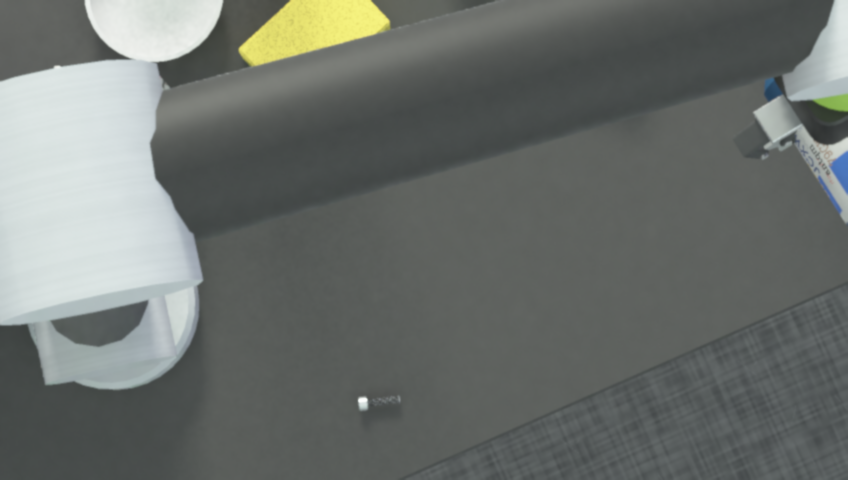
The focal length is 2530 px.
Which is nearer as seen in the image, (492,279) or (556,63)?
(556,63)

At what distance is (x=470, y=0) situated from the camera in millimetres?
1741

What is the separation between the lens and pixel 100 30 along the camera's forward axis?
1720 millimetres

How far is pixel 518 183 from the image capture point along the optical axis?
5.682 feet

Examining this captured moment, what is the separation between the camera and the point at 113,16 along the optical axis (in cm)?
173.7

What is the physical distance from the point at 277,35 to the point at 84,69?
0.68 m

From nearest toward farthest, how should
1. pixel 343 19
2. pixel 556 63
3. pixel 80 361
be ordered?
pixel 556 63 < pixel 80 361 < pixel 343 19

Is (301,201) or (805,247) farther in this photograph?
(805,247)

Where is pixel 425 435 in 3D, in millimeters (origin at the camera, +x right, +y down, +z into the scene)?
(1, 133, 1720)

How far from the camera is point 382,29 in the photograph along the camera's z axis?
1.71 m

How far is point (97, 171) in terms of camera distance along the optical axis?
102.6 cm

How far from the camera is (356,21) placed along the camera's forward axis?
5.601ft

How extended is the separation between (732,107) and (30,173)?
80.2 cm

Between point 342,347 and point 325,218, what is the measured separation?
0.292 ft

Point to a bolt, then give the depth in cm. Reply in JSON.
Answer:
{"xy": [375, 402], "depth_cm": 171.6}

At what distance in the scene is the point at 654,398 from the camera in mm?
2367

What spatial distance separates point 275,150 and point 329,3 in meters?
0.66

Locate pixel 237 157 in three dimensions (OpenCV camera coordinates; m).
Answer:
(-0.078, -0.034, 1.052)
